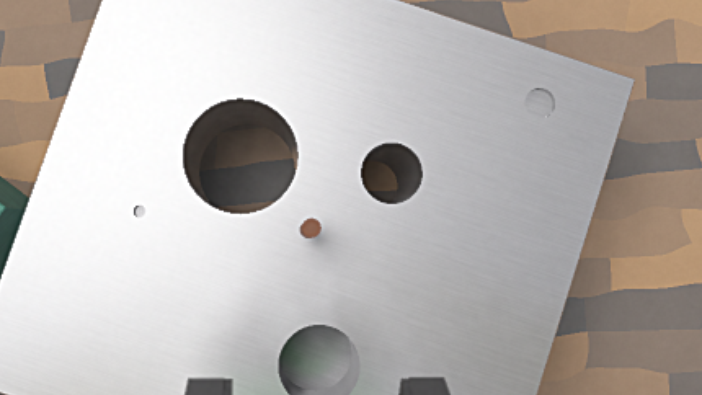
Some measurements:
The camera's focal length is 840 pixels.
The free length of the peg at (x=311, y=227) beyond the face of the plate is 3 centimetres.
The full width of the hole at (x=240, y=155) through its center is 4 centimetres.
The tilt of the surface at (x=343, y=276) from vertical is 90°.
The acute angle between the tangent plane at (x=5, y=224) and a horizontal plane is 90°.
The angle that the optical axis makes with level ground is 84°.
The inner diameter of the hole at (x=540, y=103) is 1 centimetre.
